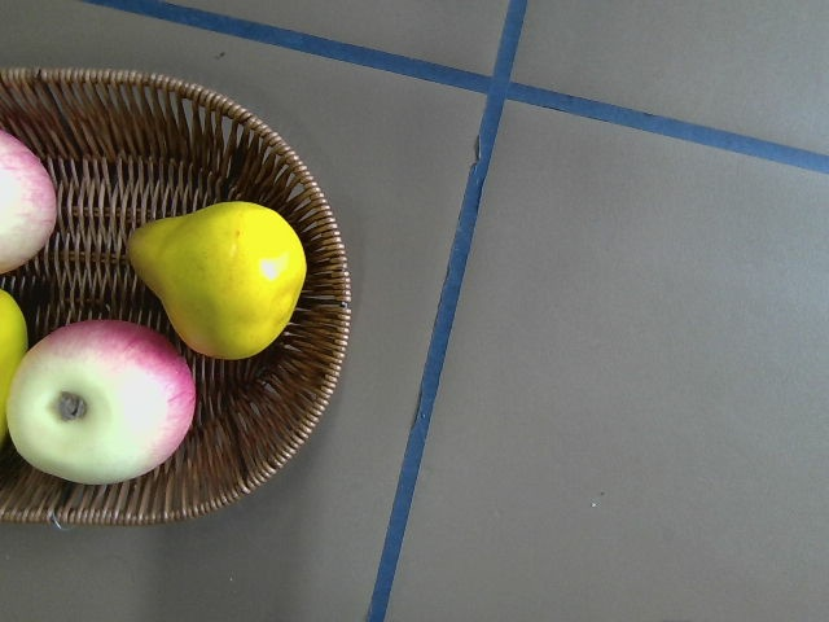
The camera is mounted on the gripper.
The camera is 14 in above the table.
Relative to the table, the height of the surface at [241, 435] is 1 in.
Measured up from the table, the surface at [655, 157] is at 0 in.
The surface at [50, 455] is 3 in above the table.
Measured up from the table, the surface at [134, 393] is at 3 in.
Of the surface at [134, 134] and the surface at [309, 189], the surface at [134, 134] is lower.
